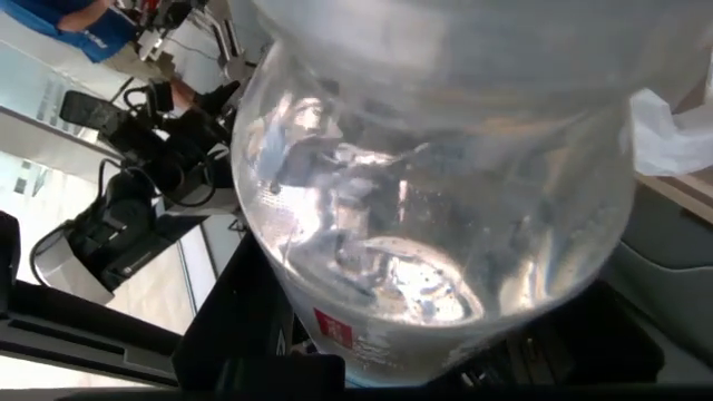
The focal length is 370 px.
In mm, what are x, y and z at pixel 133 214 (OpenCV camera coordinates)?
(-364, 24, 583)

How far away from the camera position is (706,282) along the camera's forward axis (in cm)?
89.4

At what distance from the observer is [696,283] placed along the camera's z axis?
2.968ft

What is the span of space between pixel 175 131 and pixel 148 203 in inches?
5.02

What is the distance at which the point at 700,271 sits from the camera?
90.9cm

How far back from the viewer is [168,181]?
566mm

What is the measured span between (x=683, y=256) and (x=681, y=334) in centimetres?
20.2

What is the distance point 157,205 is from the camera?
1.952 feet

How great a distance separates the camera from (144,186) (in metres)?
0.581

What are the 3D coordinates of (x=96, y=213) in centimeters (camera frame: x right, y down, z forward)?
(-41.7, 2.2, 57.1)

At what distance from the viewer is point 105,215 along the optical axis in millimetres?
573

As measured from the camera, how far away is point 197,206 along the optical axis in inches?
22.81

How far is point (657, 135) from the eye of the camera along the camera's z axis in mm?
364

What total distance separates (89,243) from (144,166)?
0.556 ft

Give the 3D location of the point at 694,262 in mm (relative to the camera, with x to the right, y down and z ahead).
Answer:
(878, 163, 921)
